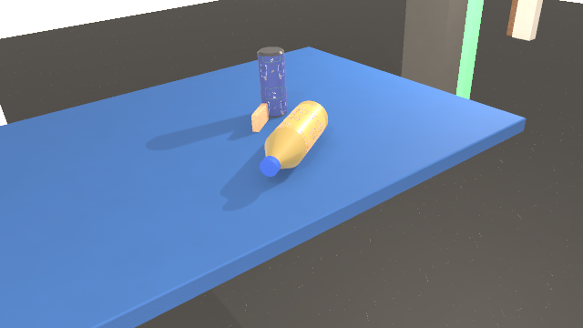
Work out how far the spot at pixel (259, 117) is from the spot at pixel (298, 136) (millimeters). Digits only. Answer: 167
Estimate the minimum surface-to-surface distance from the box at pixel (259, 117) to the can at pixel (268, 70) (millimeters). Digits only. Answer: 7
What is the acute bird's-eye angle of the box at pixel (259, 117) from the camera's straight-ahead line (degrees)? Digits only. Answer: 17
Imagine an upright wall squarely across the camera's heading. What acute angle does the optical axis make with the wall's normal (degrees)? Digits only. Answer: 30
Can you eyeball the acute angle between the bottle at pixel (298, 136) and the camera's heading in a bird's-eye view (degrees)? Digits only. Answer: 23
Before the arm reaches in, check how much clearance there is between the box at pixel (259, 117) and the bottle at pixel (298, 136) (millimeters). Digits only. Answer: 66
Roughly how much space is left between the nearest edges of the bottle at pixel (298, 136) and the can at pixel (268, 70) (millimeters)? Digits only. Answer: 74
